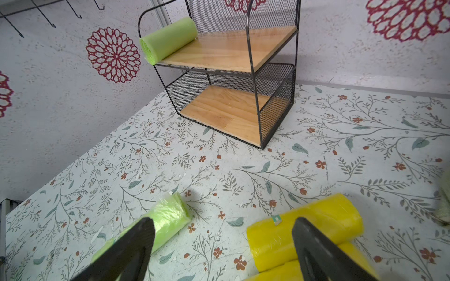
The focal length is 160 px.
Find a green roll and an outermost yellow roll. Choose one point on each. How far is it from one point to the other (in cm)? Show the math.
Green roll: pixel (161, 43), depth ~ 34.9 cm
Outermost yellow roll: pixel (333, 215), depth ~ 19.0 cm
Difference in the image plane ~ 39.2 cm
Depth difference = 34.9 - 19.0 = 15.9 cm
Straight-line distance = sqrt(difference in the image plane**2 + depth difference**2) = sqrt(39.2**2 + 15.9**2) = 42.3 cm
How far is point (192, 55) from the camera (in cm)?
33.9
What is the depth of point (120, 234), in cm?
29.7
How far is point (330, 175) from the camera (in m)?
0.269
